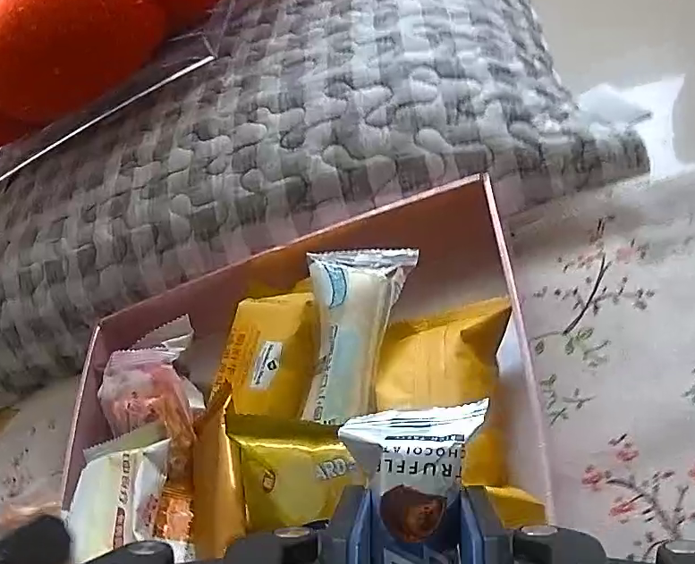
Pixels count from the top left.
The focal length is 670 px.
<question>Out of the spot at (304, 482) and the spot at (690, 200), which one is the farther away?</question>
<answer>The spot at (690, 200).</answer>
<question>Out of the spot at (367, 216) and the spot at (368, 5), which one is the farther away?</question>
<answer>The spot at (368, 5).</answer>
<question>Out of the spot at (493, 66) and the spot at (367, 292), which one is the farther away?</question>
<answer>The spot at (493, 66).</answer>
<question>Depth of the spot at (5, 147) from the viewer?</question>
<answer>51.1cm.</answer>
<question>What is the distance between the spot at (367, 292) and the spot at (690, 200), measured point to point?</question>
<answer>17.5cm.</answer>
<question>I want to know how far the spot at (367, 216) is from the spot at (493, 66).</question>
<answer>12.6cm.</answer>
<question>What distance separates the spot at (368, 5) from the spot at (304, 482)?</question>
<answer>33.3cm.</answer>
